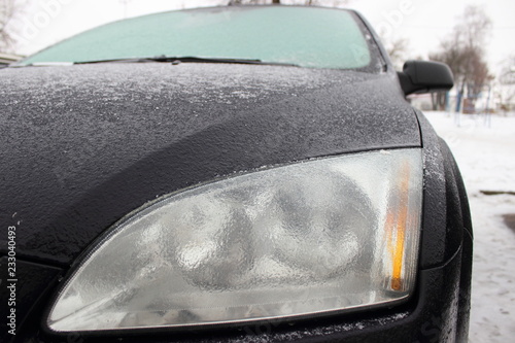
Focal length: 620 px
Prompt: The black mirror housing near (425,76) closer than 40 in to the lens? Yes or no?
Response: no

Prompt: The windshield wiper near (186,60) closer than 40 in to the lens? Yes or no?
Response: no

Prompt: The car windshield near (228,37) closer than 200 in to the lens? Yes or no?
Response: yes

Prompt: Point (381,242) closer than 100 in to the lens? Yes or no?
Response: yes

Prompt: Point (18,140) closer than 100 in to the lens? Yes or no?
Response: yes

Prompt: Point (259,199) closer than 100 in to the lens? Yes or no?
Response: yes

